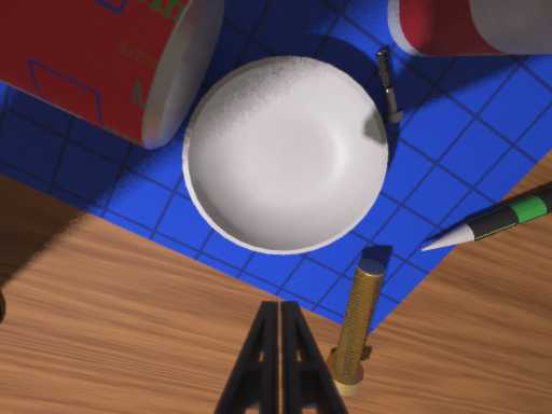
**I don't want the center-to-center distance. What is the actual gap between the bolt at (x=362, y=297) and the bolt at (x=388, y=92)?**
about 3.7 inches

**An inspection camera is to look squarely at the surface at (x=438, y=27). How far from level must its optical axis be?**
about 0 degrees

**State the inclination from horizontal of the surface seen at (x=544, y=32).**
about 67 degrees

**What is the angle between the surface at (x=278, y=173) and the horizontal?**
about 0 degrees

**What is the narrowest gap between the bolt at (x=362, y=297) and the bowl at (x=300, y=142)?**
about 1.3 inches

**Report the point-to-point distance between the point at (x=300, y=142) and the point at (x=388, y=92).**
about 2.2 inches

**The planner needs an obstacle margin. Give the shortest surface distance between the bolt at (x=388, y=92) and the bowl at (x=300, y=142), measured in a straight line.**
about 0.5 inches

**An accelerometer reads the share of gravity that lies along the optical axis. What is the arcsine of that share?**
about 64 degrees

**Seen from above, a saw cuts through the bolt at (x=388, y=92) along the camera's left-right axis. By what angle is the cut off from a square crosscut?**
about 16 degrees

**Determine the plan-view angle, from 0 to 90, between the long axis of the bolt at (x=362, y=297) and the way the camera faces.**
about 9 degrees

